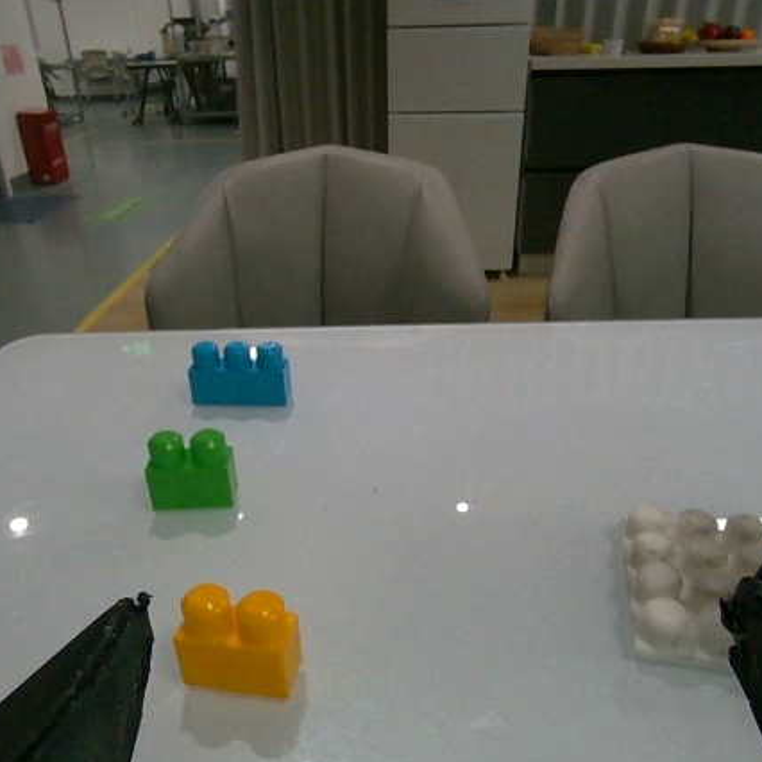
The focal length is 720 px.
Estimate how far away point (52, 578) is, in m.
0.500
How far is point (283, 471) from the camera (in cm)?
60.8
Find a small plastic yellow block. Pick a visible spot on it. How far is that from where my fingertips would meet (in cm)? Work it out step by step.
Where the fingertips would meet: at (418, 587), depth ≈ 10.2 cm
Small plastic yellow block: at (242, 648), depth ≈ 38.4 cm
Forward = object depth - fingertip depth = 38.4 - 10.2 = 28.2 cm
Right of the fingertips ≈ -7.0 cm
Down from the fingertips ≈ 9.2 cm
Distance = sqrt(forward^2 + right^2 + down^2) = sqrt(28.2^2 + (-7.0)^2 + 9.2^2) = 30.5 cm
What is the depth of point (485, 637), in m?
0.437
